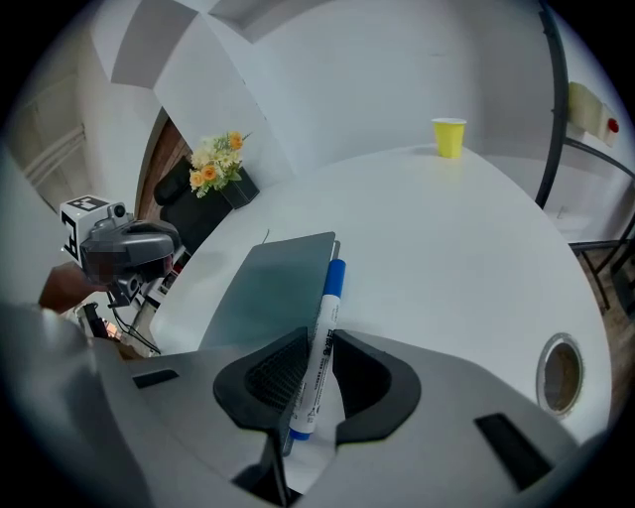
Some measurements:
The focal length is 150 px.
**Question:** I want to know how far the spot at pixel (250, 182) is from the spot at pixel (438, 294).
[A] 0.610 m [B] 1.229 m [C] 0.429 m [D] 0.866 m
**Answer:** [A] 0.610 m

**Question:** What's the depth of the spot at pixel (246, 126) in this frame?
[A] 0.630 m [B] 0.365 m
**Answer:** [B] 0.365 m

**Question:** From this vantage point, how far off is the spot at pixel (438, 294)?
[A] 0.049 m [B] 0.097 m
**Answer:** [B] 0.097 m

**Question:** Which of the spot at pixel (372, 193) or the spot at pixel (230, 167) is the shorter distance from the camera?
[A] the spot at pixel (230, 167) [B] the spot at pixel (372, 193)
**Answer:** [B] the spot at pixel (372, 193)

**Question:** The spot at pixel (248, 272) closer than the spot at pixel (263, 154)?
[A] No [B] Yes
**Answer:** [B] Yes

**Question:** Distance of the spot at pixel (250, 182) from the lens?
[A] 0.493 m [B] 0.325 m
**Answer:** [A] 0.493 m

